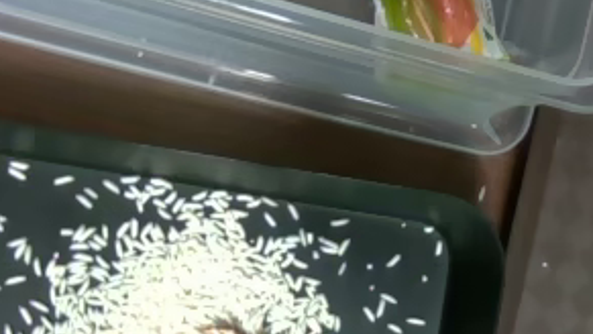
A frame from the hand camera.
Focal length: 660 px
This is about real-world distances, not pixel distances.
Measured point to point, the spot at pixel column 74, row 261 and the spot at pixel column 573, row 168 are 19 centimetres apart.
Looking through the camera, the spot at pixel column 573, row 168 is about 26 centimetres away.
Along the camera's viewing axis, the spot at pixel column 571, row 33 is 23 centimetres out.
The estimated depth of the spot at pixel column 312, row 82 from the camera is 25 centimetres.
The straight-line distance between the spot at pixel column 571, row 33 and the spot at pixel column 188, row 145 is 14 centimetres.
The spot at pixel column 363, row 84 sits 24 centimetres from the camera.
